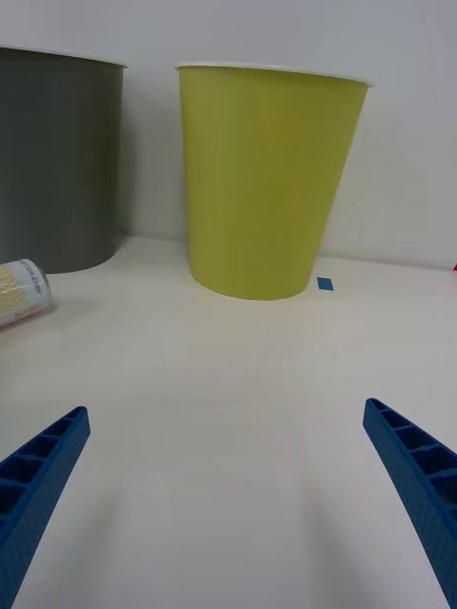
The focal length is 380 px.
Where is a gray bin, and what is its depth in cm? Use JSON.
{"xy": [57, 157], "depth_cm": 38.6}
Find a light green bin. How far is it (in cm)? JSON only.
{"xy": [268, 182], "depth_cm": 35.8}
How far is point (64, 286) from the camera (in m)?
0.42
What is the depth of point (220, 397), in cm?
28.9
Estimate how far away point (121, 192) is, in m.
0.56
